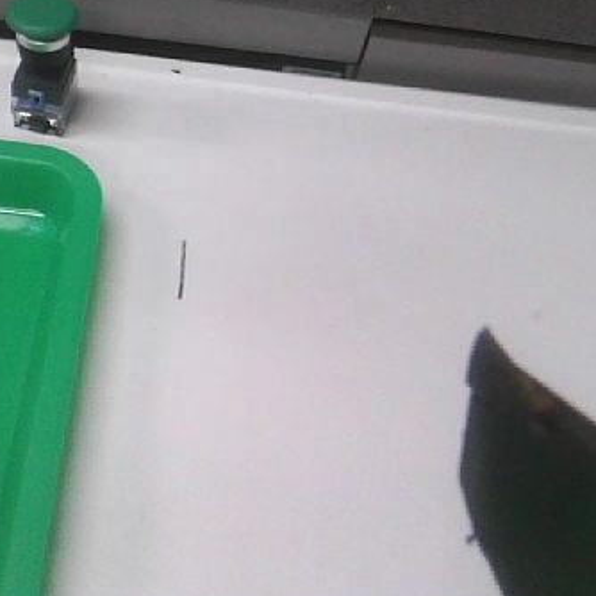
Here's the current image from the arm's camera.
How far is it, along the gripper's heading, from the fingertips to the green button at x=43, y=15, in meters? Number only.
0.371
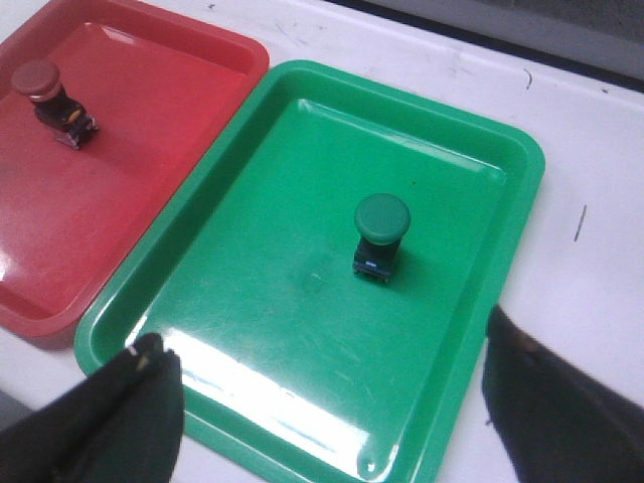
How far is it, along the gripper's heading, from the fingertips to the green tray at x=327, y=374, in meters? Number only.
0.203
